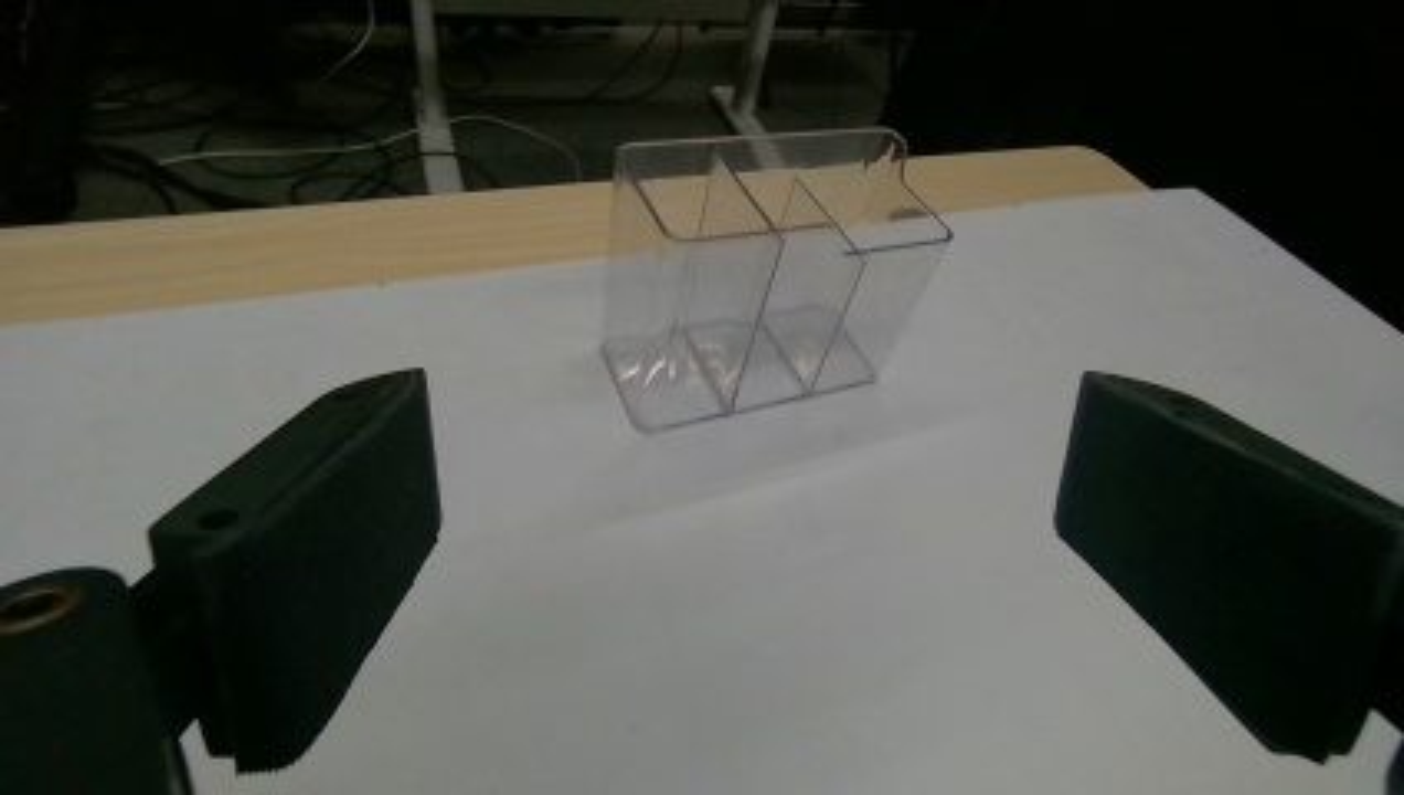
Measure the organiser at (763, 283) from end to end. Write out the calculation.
Physical size ≈ 14.2 cm
Endpoints: (605, 293), (952, 240)
Size in the image = √((952 - 605)² + (293 - 240)²) = 351 px
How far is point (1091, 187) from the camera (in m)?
0.576
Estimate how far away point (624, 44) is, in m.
2.042
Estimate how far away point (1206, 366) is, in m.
0.403
